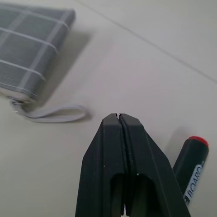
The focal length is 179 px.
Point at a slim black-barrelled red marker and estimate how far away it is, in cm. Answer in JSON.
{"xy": [192, 169], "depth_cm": 13.4}
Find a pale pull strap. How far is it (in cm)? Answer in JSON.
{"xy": [54, 113], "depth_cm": 16.1}
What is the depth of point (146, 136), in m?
0.071
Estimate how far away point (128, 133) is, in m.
0.071
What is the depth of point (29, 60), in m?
0.167
